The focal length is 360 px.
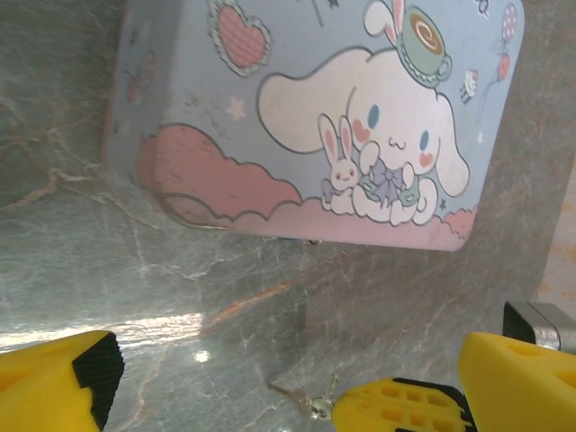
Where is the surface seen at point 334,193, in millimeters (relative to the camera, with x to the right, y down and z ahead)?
(17, -8, 120)

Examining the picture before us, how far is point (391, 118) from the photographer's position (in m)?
0.131

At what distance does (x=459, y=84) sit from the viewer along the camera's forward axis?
15.4 centimetres

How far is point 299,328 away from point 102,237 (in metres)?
0.137

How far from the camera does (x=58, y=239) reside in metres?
0.138

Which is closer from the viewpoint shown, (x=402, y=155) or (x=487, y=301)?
(x=402, y=155)

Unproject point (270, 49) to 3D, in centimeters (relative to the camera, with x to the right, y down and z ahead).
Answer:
(-0.4, -4.5, 9.4)

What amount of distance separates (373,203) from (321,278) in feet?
0.369

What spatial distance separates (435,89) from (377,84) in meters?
0.037

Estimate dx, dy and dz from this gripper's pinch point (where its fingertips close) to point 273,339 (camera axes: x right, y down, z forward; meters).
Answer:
(-0.008, 0.042, 0.127)

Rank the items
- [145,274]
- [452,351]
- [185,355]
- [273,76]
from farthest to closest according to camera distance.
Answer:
[452,351] > [185,355] > [145,274] > [273,76]

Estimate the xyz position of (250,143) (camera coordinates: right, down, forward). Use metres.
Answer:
(-0.009, -0.020, 0.096)

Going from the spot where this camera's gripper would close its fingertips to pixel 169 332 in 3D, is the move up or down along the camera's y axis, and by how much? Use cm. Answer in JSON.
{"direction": "down", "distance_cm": 2.3}

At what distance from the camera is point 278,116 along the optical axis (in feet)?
0.329

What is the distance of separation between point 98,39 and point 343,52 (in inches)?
3.66

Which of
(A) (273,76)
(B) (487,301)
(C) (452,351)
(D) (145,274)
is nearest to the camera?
(A) (273,76)

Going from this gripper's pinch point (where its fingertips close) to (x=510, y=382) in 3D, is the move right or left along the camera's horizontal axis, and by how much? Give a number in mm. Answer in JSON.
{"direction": "right", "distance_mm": 46}

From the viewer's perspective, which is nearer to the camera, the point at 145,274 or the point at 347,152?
the point at 347,152

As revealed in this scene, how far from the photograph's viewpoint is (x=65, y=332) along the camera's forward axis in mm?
146

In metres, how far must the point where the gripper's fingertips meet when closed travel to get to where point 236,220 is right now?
0.037

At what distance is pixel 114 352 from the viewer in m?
0.091

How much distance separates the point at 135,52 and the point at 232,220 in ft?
0.211

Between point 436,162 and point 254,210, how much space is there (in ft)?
0.316

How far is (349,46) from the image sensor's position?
11.1 centimetres

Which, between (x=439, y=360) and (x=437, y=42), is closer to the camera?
(x=437, y=42)

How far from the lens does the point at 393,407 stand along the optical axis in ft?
0.606

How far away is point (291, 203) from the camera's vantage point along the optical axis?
11.0 centimetres
